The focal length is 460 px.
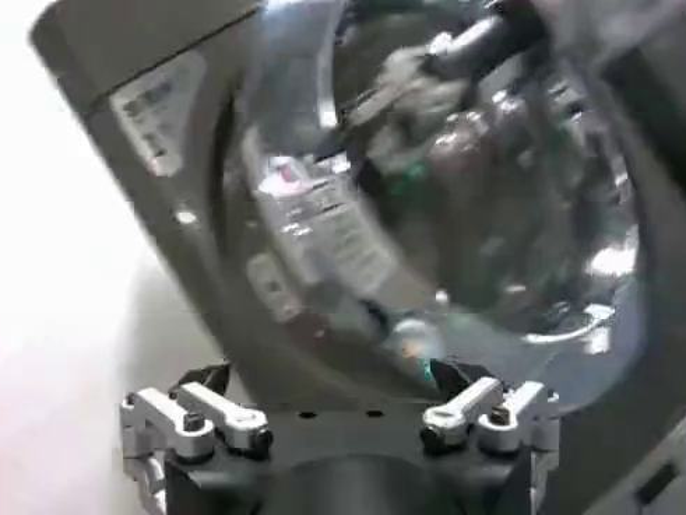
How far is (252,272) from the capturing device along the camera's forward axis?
53.5 cm

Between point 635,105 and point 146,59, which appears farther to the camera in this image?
point 635,105

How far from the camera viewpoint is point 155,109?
1.771 ft

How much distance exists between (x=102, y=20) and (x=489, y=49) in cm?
47.1

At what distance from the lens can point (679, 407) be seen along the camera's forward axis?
61.3 cm

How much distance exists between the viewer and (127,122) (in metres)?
0.536

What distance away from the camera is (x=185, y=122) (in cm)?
54.4

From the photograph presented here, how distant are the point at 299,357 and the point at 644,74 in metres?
0.653

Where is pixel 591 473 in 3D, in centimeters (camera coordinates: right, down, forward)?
(30.3, 26.3, 57.5)

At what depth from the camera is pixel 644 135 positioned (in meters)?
0.716

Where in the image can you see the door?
(454, 182)

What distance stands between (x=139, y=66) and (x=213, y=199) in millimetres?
185

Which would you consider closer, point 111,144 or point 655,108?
point 111,144

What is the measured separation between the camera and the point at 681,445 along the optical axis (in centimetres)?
59.5

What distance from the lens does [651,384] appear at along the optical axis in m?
0.622

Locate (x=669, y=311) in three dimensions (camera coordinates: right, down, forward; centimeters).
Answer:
(45.0, 7.4, 66.0)

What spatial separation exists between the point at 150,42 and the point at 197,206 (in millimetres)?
210
